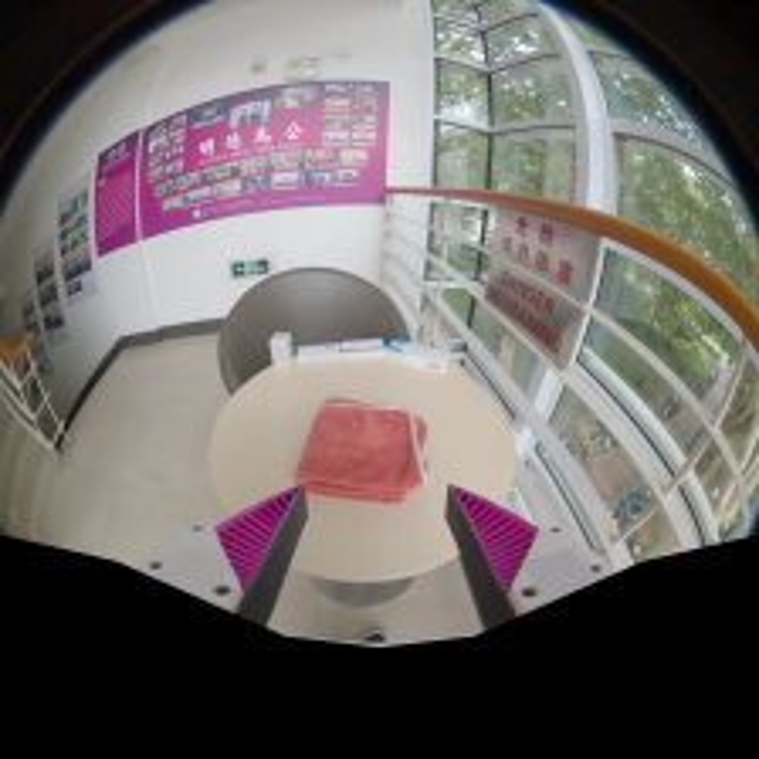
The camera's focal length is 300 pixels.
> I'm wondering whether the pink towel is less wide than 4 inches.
no
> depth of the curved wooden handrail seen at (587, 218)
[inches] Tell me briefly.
The camera is 15.1 inches from the curved wooden handrail seen at (587, 218).
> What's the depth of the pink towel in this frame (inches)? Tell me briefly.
Around 17.9 inches.
